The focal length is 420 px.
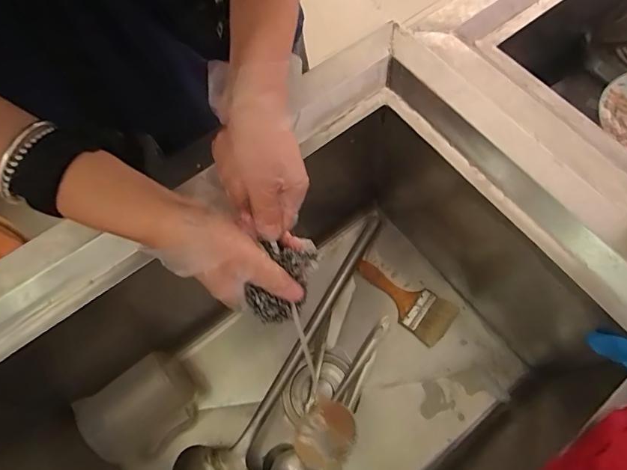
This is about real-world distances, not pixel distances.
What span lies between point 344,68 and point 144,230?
30.6 cm

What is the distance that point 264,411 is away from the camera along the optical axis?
553mm

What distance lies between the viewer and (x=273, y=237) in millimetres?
319

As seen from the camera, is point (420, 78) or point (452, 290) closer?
point (420, 78)

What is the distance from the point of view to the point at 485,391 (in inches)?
23.08

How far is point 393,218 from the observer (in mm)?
687

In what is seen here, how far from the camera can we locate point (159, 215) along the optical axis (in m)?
0.293

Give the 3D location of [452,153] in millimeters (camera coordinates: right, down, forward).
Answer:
(155, -91, 453)

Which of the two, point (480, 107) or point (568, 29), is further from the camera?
point (568, 29)

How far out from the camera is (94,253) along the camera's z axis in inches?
17.16

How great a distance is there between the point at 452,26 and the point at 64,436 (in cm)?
68.6

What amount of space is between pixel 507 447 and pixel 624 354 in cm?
25.9

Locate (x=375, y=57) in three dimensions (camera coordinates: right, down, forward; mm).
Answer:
(76, -214, 498)

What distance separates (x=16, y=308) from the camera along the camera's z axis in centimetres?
41.5

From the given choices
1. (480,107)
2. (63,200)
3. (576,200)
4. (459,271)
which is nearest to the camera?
(63,200)

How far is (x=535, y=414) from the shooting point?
1.814 ft

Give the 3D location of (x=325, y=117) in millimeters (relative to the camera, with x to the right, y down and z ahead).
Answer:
(15, -135, 479)

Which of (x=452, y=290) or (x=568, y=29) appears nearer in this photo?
(x=452, y=290)

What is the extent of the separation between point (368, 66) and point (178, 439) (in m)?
0.573

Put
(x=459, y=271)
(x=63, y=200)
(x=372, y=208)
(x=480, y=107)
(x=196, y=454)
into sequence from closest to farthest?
(x=63, y=200), (x=480, y=107), (x=196, y=454), (x=459, y=271), (x=372, y=208)

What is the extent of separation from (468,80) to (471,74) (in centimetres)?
1.0

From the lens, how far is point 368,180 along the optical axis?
26.62 inches

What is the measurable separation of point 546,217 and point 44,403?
0.604 meters
